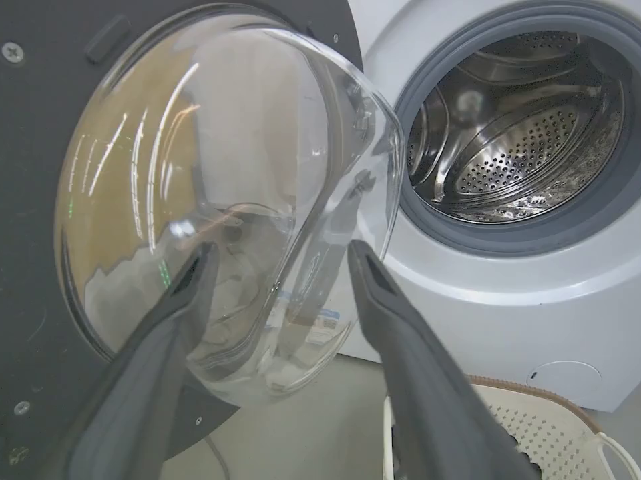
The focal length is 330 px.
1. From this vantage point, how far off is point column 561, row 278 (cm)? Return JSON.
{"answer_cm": 53}
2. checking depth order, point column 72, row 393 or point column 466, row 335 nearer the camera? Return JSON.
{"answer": "point column 72, row 393"}
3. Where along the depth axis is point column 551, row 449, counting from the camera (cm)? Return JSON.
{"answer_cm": 53}
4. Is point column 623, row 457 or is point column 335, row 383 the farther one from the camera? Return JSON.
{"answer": "point column 335, row 383"}
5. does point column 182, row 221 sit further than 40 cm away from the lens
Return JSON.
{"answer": false}
